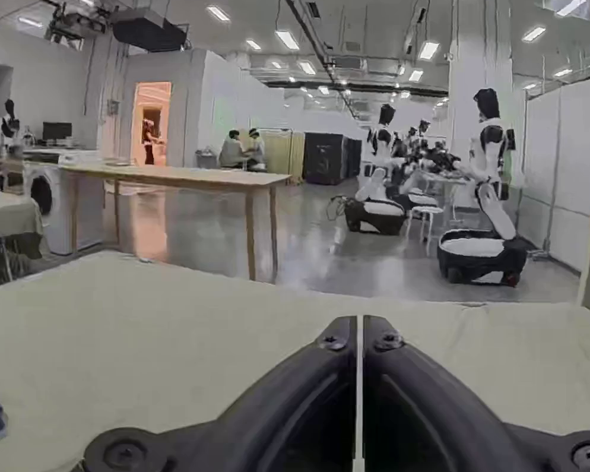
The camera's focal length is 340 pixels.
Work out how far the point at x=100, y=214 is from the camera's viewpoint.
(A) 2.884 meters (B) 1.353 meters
(A) 2.884 meters
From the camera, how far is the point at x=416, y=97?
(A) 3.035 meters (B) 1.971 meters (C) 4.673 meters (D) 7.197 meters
(D) 7.197 meters
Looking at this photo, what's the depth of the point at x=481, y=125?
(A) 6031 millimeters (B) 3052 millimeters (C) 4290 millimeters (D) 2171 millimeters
(D) 2171 millimeters
